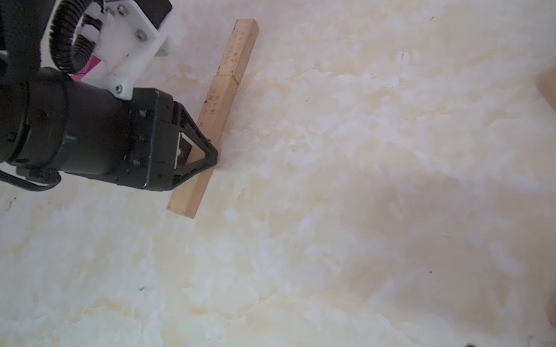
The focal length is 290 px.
The camera sees pixel column 287, row 338 at a depth of 224 mm.
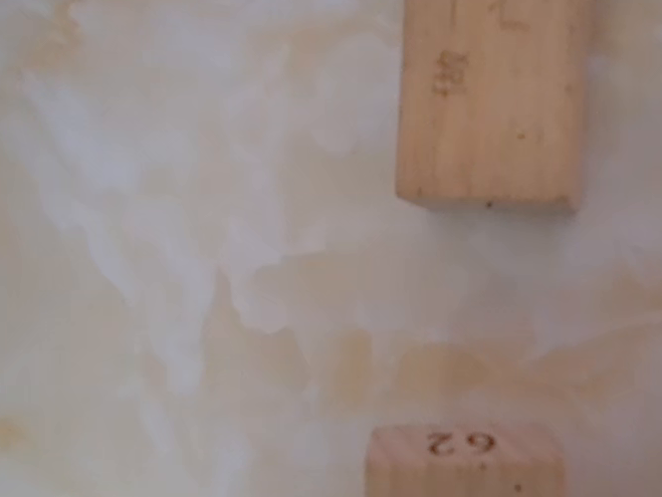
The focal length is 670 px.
The camera sees pixel column 532, row 10 at a depth of 89 mm.
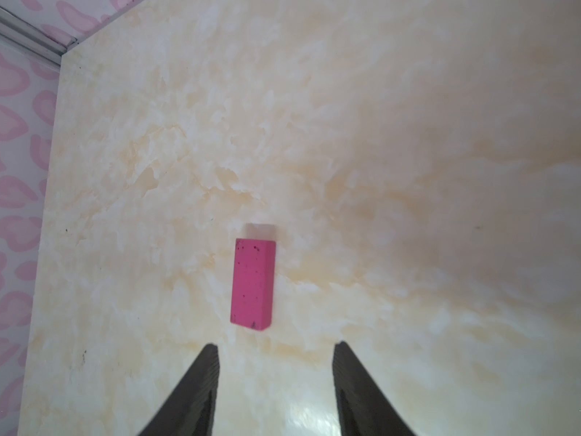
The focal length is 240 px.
The camera sees pixel column 281, row 230 at a depth of 189 mm.
